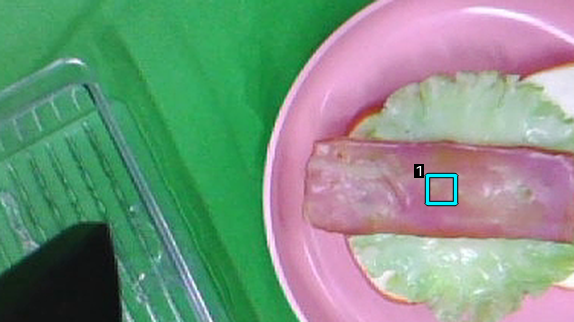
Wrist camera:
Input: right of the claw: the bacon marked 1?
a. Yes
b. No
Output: a.
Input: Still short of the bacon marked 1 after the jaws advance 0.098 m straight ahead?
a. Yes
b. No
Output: a.
